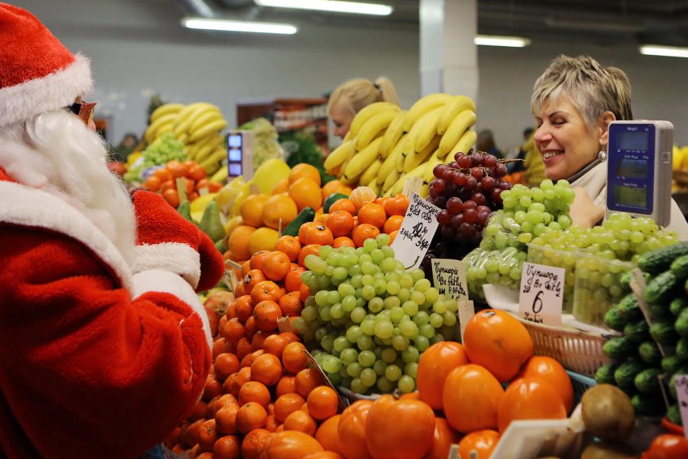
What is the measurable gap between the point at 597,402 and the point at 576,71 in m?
1.70

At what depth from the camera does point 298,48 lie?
48.1ft

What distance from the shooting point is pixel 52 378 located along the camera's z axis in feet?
3.75

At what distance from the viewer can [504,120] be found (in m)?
15.4

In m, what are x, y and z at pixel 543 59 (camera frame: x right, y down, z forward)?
(4.76, -4.05, 16.71)

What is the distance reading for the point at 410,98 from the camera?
15.9 meters

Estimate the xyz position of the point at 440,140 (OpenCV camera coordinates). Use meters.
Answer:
(0.40, -0.37, 2.94)

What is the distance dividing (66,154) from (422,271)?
0.92 metres

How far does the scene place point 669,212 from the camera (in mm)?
1691

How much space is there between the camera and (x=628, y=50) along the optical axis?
55.0 ft

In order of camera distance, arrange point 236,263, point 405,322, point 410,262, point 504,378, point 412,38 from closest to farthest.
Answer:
point 504,378 → point 405,322 → point 410,262 → point 236,263 → point 412,38

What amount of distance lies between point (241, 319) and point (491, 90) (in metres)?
14.8

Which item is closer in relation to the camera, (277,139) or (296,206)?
(296,206)

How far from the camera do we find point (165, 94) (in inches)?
528

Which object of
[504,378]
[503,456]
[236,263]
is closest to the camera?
[503,456]

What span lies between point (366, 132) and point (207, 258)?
1722 millimetres

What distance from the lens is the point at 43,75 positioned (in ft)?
4.25

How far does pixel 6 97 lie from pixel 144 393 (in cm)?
58

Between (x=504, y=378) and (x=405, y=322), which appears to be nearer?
(x=504, y=378)

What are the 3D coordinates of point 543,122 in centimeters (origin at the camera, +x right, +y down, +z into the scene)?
(77, -41, 270)

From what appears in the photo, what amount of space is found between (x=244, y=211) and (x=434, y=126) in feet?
2.92

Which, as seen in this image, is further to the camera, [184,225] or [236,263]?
[236,263]

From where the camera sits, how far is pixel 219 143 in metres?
6.36
